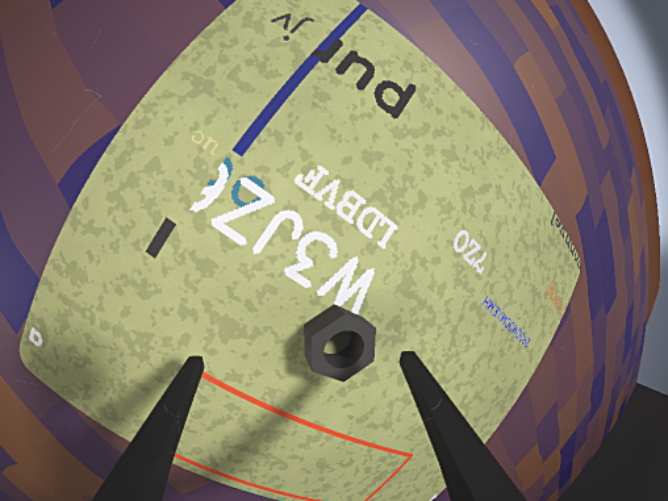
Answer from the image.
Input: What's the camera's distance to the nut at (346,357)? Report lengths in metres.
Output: 0.148 m
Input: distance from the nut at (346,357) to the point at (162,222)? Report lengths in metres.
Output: 0.113 m
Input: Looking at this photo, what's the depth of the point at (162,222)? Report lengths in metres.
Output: 0.121 m
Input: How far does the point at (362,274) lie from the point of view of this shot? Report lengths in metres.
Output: 0.154 m
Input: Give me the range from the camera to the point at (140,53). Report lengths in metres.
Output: 0.105 m
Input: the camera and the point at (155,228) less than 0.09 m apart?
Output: no
